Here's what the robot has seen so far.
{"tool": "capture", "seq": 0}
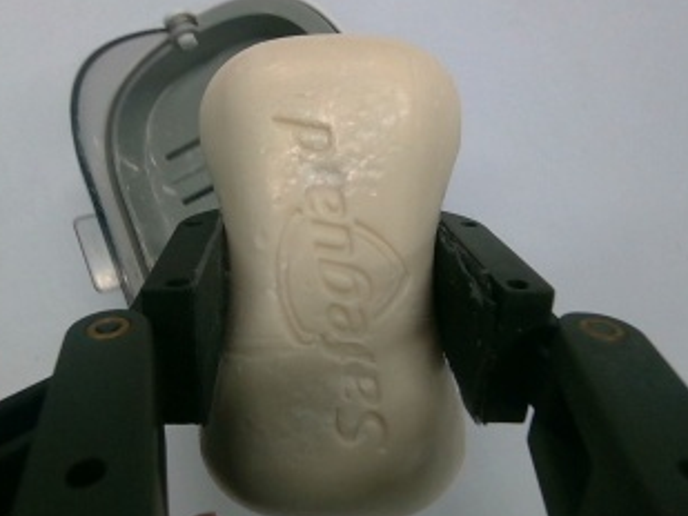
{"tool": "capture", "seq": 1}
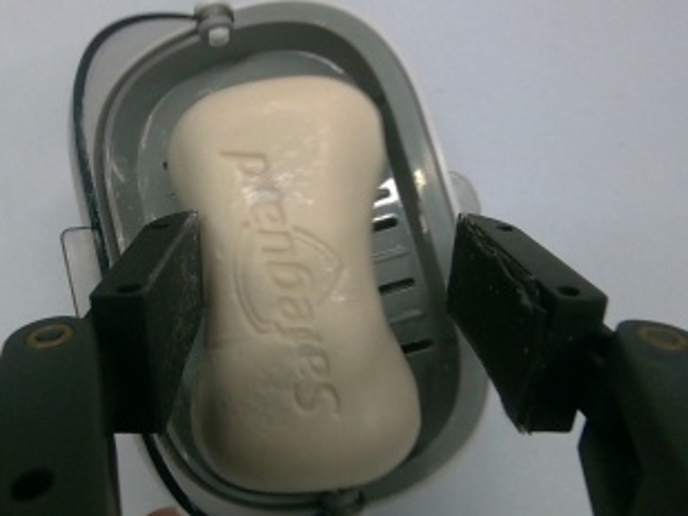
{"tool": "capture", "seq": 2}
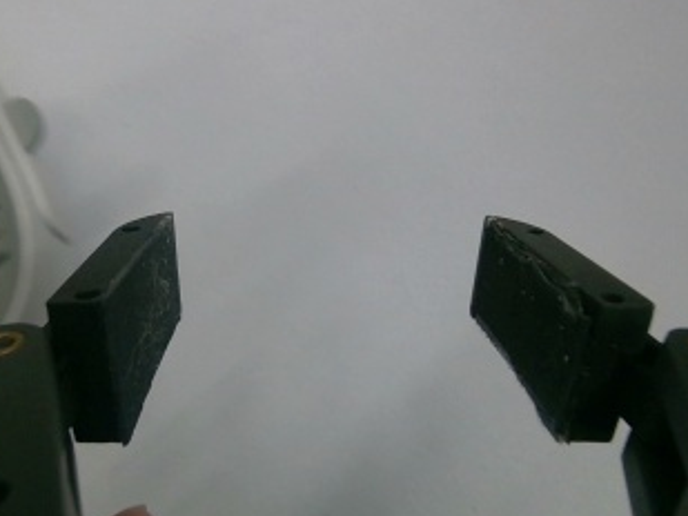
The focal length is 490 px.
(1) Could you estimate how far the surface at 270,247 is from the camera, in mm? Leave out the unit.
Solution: 201
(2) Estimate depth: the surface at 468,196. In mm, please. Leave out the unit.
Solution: 226
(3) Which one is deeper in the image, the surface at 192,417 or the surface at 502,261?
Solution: surface at 192,417
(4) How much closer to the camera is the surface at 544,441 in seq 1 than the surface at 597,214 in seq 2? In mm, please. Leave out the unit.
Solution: 72
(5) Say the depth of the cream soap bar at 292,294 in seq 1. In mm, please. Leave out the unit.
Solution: 96
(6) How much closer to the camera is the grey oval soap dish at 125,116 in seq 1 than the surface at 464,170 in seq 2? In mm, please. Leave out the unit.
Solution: 113
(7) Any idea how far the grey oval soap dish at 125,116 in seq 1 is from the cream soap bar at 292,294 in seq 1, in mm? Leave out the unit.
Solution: 65
